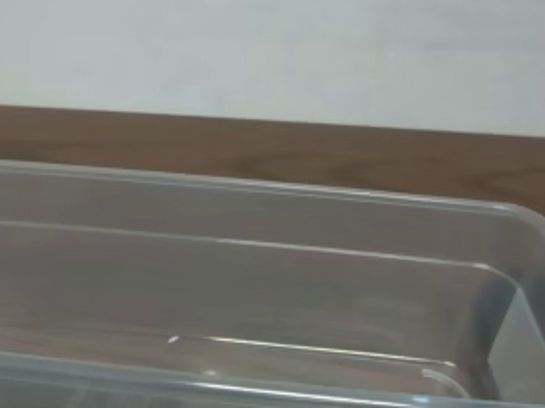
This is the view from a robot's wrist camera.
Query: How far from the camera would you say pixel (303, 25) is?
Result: 56.8 cm
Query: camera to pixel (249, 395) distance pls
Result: 19.3 cm
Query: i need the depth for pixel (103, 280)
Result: 33.1 cm
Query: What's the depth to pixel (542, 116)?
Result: 60.5 cm
